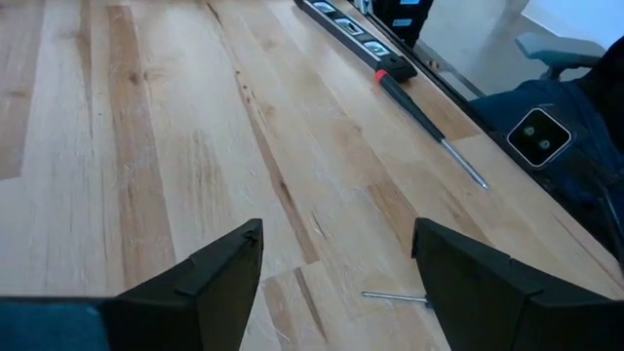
the surface at (100,87) observed depth: 11.3 inches
the surface at (473,191) → the surface at (88,220) length: 11.7 inches
distance between the surface at (229,141) and the surface at (591,266): 12.0 inches
distance from camera to the surface at (591,266): 9.6 inches
the surface at (241,34) distance to camera: 15.2 inches
